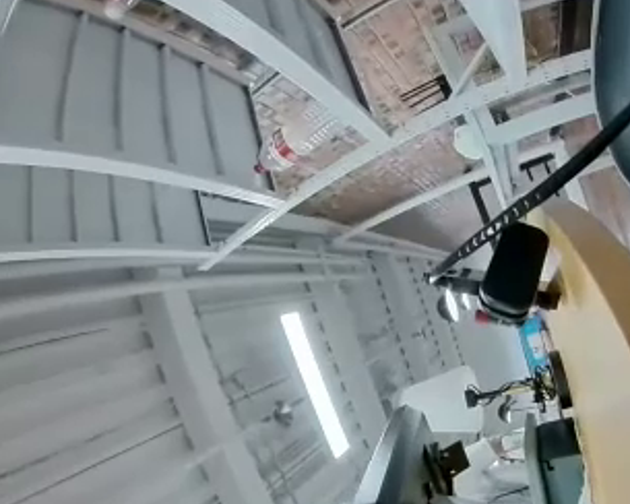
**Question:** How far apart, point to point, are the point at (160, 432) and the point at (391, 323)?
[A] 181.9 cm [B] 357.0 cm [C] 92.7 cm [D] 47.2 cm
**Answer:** [B] 357.0 cm

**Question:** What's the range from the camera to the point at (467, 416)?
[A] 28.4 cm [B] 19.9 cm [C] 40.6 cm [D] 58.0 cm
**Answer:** [D] 58.0 cm

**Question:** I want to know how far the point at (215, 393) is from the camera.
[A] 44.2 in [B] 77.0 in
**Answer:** [B] 77.0 in

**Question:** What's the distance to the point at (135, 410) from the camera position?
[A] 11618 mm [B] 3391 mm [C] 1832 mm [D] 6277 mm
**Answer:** [C] 1832 mm

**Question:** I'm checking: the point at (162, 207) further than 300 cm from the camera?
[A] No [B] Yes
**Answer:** [A] No

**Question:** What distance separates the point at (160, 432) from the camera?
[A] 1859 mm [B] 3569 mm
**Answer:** [A] 1859 mm

